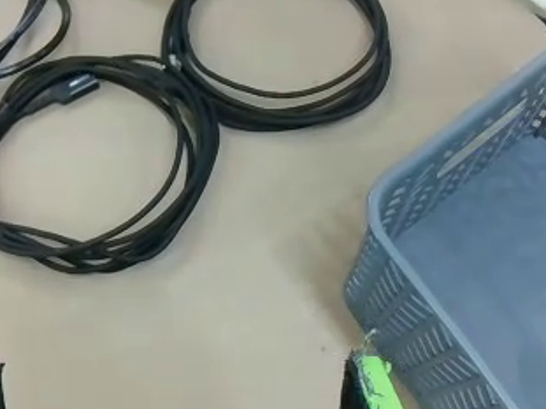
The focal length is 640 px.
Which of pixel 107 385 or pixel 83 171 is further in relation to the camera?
pixel 83 171

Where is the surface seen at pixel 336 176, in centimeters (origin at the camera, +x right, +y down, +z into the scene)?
(4.3, -1.9, 42.6)

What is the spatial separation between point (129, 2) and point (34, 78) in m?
0.099

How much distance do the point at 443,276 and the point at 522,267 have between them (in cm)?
5.9

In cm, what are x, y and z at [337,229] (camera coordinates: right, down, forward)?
(4.2, 1.6, 41.2)

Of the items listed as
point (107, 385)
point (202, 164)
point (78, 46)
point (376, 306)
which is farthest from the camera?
point (78, 46)

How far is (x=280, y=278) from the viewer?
0.397 meters

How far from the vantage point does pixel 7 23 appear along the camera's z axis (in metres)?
0.456

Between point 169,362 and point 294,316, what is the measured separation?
0.081 metres

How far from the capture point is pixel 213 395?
366 millimetres

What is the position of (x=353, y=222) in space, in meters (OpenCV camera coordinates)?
(0.053, 0.011, 0.415)

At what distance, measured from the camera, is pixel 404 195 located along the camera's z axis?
1.049ft

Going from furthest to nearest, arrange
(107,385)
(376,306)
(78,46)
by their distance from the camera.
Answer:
1. (78,46)
2. (107,385)
3. (376,306)

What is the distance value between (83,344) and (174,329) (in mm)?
57

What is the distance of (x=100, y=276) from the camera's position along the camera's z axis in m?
0.388

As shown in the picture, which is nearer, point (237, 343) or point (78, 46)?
point (237, 343)

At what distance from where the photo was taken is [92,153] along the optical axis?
0.419 metres

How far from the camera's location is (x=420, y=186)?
333mm

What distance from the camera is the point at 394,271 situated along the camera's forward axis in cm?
28.6

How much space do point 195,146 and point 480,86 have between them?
22.1cm

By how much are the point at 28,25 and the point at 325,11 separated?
0.762ft

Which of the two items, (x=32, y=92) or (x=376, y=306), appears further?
(x=32, y=92)

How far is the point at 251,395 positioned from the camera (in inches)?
14.49
